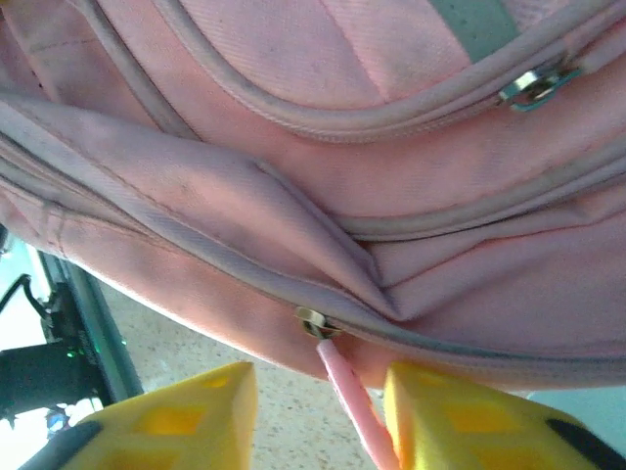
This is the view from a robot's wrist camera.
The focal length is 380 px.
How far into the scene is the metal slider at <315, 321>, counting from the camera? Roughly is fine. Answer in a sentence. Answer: I'd say 9 cm.
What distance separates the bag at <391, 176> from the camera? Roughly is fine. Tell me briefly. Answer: About 10 cm from the camera.
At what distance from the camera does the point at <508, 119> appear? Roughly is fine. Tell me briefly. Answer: 9 cm or so.
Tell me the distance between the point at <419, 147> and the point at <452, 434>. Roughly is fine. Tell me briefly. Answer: Around 6 cm.
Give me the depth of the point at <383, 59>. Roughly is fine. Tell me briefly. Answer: Approximately 8 cm.
